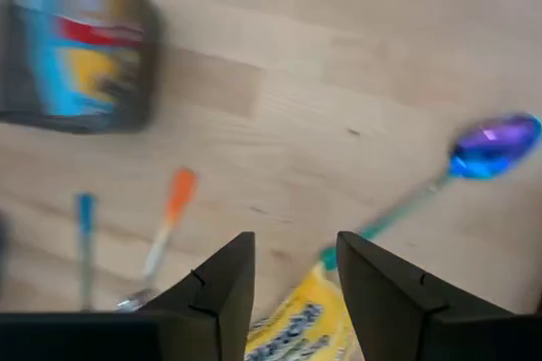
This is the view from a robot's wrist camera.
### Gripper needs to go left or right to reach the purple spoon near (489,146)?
I'd say right.

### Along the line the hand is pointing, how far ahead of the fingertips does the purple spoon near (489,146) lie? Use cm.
17.2 centimetres ahead.

